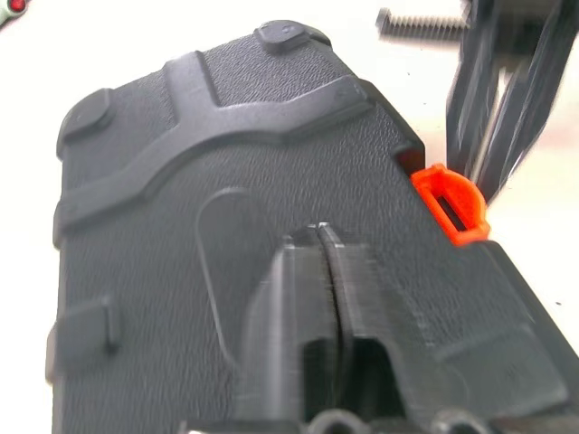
### How far are the point at [183, 198] and the point at [435, 165] from each other, in metres? Reply in plain English.
Close to 0.092m.

### Give the depth of the point at [545, 17] relative to the camera. Give it in metres. Reply in plain English.
Somewhere near 0.112m.

### Distance of the point at [435, 165] from the lens, in metres? Reply in plain English.
Maybe 0.123m.

### depth check: the point at [126, 134] beyond the point at [273, 165]? Return a boolean.
True

### I want to know how far the point at [102, 395] is from the camera. Give it in metres. Reply in plain English.
0.107m.

### Estimate the camera's range to the point at [183, 198]. Give it in metres. Reply in plain English.
The camera is 0.136m from the point at [183, 198].

### I want to know how far the point at [190, 261] is from the camera. Give it in metres. Reply in plain English.
Roughly 0.123m.

